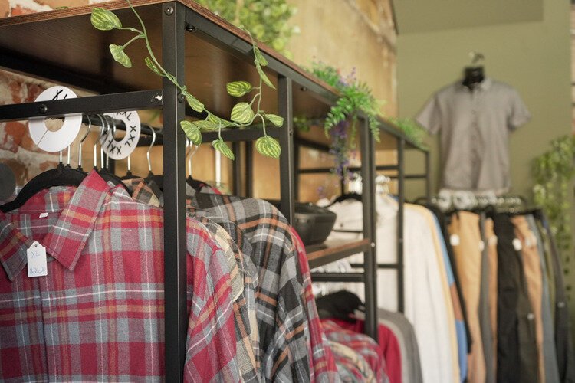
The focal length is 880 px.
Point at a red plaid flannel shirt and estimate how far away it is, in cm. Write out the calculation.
Pixel: (316, 330)
Opposite edges: (293, 227), (325, 381)
Apparent size = √((325 − 293)² + (381 − 227)²) = 157 px
Actual size ≈ 29.6 cm
Distance = focal length × actual size / apparent size = 880 × 29.6 / 157 = 165.9 cm
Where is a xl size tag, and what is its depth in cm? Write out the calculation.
Pixel: (37, 260)
Opposite edges: (36, 242), (37, 276)
Apparent size = √((37 − 36)² + (276 − 242)²) = 34 px
Actual size ≈ 5.5 cm
Distance = focal length × actual size / apparent size = 880 × 5.5 / 34 = 142.4 cm
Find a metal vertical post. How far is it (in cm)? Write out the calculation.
Pixel: (369, 227)
Opposite edges: (366, 119), (373, 338)
Apparent size = √((373 − 366)² + (338 − 119)²) = 219 px
Actual size ≈ 55.3 cm
Distance = focal length × actual size / apparent size = 880 × 55.3 / 219 = 222.2 cm
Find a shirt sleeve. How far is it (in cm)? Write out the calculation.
Pixel: (430, 116)
Opposite edges: (429, 132), (434, 95)
Apparent size = √((434 − 429)² + (132 − 95)²) = 37 px
Actual size ≈ 18.4 cm
Distance = focal length × actual size / apparent size = 880 × 18.4 / 37 = 437.6 cm
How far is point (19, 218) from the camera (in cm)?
149.2
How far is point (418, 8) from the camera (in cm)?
433.5
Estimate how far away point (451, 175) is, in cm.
407.8
